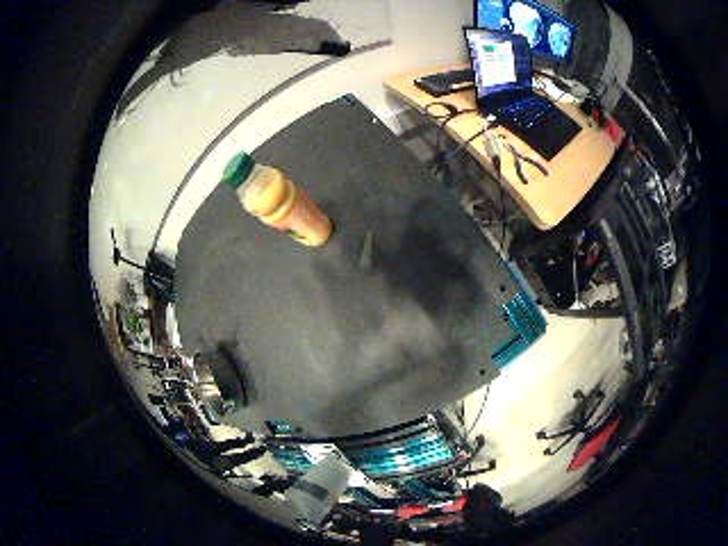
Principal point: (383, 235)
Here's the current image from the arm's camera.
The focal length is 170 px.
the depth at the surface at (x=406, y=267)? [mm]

263 millimeters

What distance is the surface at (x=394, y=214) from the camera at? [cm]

30.1 centimeters

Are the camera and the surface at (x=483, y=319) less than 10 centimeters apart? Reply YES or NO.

NO

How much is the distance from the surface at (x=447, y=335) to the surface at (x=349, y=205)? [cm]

27.6 centimeters

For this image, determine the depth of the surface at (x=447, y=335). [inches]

8.5 inches

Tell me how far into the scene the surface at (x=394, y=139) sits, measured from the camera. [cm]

37.4 centimeters

